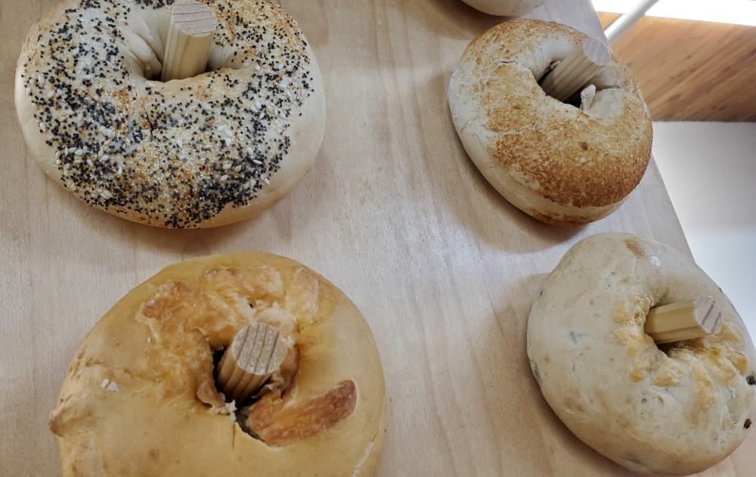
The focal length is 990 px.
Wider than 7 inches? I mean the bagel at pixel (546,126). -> no
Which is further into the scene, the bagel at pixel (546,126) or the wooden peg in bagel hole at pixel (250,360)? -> bagel
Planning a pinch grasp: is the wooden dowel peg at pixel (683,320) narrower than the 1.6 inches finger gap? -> yes
